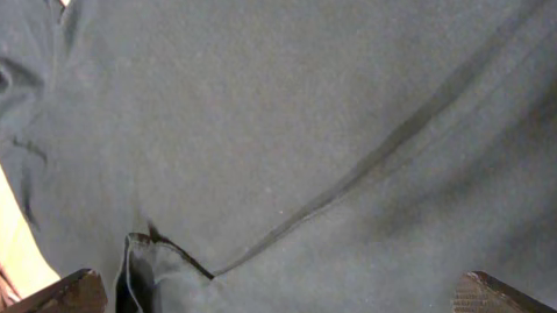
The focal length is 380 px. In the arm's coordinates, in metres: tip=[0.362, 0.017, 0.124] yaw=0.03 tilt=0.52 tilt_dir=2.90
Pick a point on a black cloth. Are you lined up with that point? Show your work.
Black cloth: at (350, 114)
Where the gripper would land: (397, 154)
Offset right in the picture ≈ -0.028 m
Offset up in the picture ≈ 0.019 m
Picture right, in the arm's axes = (cos(yaw), sin(yaw)) = (cos(0.03), sin(0.03)) = (1.000, 0.030)
Picture up, in the arm's axes = (-sin(yaw), cos(yaw)) = (-0.030, 1.000)
Move = offset right × picture right + offset up × picture up = -0.028 × (1.000, 0.030) + 0.019 × (-0.030, 1.000) = (-0.029, 0.018) m
New position = tip + move = (0.362, 0.017) + (-0.029, 0.018) = (0.333, 0.035) m
Length of the move = √((-0.029)² + 0.018²) = 0.034 m
Lined up (within 0.02 m)? 0.034 ≥ 0.02, so no
